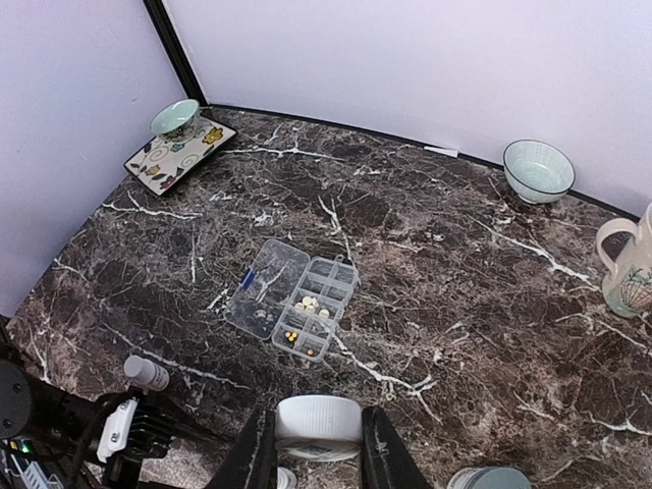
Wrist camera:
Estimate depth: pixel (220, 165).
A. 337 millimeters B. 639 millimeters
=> B.
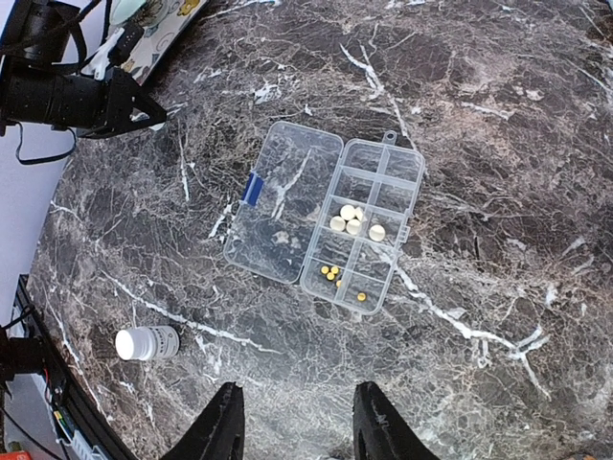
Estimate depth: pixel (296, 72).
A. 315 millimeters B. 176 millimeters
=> A.
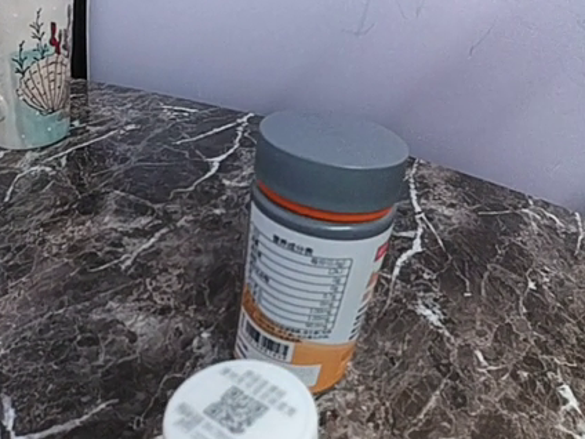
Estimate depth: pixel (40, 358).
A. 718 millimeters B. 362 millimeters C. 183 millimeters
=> C.
